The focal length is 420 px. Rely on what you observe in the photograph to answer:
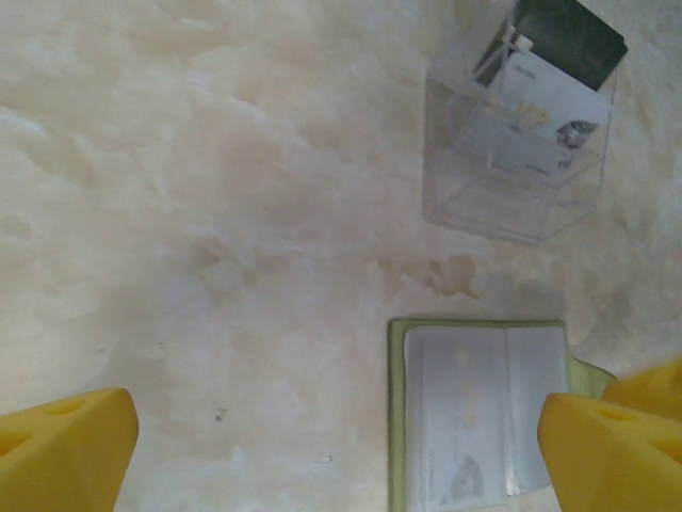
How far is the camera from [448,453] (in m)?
0.222

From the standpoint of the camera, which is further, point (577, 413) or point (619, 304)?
point (619, 304)

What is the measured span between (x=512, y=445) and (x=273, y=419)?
5.83 inches

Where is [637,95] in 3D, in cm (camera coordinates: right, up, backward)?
(30.3, 16.3, -41.3)

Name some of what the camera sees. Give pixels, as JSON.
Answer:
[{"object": "small clear box", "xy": [517, 160]}]

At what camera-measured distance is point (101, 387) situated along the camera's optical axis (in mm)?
155

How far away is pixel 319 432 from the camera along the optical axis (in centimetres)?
19.8

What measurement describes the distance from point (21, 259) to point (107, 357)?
0.046 metres

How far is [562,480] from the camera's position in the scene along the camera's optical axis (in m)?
0.086

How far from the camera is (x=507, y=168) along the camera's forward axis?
261 mm

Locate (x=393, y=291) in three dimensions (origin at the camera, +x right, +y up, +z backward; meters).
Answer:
(0.033, -0.018, -0.230)

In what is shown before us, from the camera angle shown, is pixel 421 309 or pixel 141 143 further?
pixel 421 309

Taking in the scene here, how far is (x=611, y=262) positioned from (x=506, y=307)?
0.143 m

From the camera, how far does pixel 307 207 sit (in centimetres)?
20.9

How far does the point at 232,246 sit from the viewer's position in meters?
0.187

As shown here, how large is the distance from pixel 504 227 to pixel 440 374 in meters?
0.116

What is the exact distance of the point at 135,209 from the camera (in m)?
0.169

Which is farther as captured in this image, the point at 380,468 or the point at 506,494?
the point at 506,494
